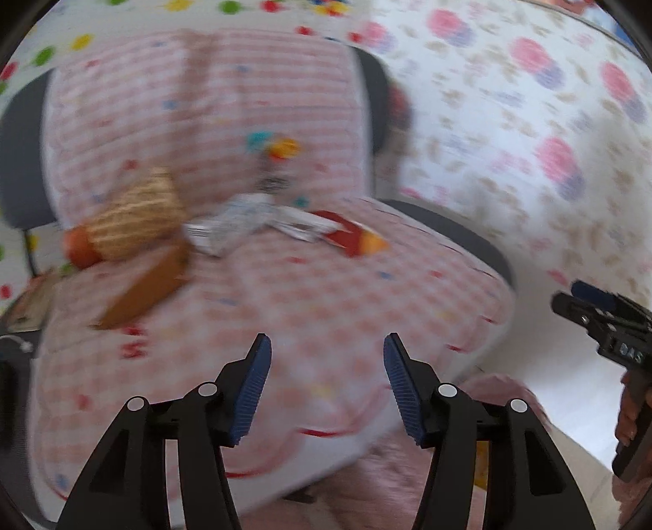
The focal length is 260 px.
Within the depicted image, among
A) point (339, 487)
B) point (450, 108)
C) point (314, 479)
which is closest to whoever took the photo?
point (314, 479)

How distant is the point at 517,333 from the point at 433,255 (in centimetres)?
52.0

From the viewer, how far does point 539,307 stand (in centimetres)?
51.1

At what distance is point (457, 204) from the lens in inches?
24.76

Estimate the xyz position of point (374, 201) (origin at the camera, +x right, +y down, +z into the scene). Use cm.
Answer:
(9.9, -12.8, 50.5)

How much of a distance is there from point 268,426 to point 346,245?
0.783 ft

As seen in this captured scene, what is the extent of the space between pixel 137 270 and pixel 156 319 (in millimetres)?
107

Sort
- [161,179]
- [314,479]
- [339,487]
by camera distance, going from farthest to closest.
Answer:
[161,179]
[339,487]
[314,479]

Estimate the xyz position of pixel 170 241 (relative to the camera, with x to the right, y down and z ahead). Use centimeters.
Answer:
(-21.2, -3.4, 30.6)

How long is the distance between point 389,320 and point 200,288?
180 mm

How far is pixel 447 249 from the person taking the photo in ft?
1.17

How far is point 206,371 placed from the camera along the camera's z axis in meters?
0.15

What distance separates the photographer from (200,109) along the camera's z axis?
292 mm

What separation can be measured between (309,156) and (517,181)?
1.641 ft

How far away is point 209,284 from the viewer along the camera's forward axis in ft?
0.77

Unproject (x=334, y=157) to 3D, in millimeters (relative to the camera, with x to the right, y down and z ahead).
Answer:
(17, -206, 465)

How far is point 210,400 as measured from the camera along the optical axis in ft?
0.21

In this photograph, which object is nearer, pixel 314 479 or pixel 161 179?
pixel 314 479

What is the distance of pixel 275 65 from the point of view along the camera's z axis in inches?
13.07

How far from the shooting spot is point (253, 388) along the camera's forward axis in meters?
0.08

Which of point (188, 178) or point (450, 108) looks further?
point (450, 108)

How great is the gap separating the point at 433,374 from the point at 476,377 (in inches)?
16.33

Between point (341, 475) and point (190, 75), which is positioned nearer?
point (341, 475)
